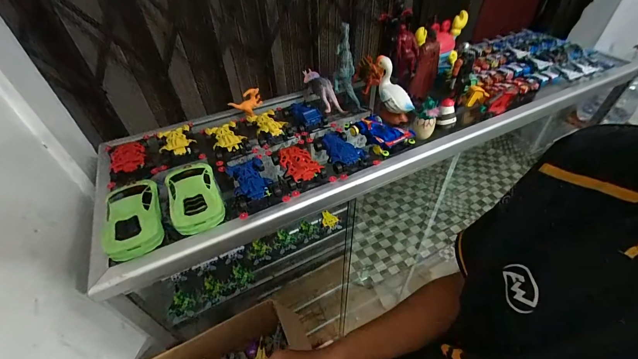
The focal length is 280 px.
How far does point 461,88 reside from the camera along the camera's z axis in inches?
25.33

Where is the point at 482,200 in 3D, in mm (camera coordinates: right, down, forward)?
(1094, 141, 1871)

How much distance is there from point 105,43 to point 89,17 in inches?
2.61

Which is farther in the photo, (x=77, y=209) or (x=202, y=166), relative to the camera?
(x=77, y=209)

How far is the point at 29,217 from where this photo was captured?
444 millimetres

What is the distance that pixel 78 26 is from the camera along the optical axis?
0.65 m

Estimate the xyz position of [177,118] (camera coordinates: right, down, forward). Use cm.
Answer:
(-46.1, -19.9, 91.1)

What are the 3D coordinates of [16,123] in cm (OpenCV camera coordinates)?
(-54.7, -10.1, 50.5)

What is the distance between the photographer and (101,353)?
0.47 metres

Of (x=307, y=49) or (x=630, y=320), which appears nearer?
(x=630, y=320)

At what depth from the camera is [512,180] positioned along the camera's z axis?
208.2 centimetres

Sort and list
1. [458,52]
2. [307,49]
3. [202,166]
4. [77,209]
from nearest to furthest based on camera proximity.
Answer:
[202,166], [77,209], [458,52], [307,49]

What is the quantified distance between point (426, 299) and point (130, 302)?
0.45 metres

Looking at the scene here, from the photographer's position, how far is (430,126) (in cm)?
57.7

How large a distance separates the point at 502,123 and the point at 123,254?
795mm

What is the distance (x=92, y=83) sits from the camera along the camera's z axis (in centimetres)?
71.9

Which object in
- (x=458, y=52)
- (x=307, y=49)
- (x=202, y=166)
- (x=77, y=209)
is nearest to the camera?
(x=202, y=166)

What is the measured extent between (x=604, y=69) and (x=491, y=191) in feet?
4.01

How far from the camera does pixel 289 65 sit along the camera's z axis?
3.379ft

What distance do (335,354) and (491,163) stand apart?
211.4 centimetres

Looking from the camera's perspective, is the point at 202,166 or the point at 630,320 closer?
the point at 630,320

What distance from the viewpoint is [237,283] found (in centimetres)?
63.0

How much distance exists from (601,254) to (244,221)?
1.497 feet
